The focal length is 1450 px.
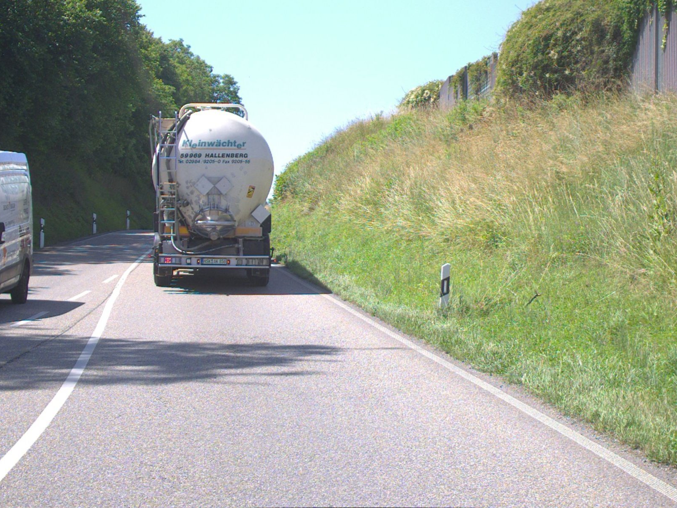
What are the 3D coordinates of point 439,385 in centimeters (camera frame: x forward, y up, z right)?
(1368, -123, 95)

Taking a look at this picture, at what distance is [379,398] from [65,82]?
49.1 metres

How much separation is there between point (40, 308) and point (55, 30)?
108 feet

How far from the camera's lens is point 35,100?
56480mm

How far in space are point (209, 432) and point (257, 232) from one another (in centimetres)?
1914

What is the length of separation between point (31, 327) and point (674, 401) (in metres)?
12.2

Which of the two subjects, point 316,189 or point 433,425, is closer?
point 433,425

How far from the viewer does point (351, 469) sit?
9.15m

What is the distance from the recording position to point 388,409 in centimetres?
1202

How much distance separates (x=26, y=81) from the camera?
5755 centimetres

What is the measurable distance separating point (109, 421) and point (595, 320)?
26.9 ft

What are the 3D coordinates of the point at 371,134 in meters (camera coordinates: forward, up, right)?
(57.36, 4.68, 1.32)

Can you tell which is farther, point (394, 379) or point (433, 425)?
point (394, 379)

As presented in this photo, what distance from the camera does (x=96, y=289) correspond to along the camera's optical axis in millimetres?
29899

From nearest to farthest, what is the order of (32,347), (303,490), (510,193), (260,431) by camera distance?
(303,490), (260,431), (32,347), (510,193)

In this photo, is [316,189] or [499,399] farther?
[316,189]

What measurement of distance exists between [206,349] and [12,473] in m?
8.47

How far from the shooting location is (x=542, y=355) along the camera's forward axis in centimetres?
1537

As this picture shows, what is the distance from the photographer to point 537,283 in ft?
74.4

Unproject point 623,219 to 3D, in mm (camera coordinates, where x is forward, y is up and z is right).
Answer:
(21972, 520, 4328)

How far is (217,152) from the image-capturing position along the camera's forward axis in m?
29.1

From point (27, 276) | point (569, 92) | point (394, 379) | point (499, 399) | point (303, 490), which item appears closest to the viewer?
point (303, 490)

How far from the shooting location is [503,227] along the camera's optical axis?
27803mm
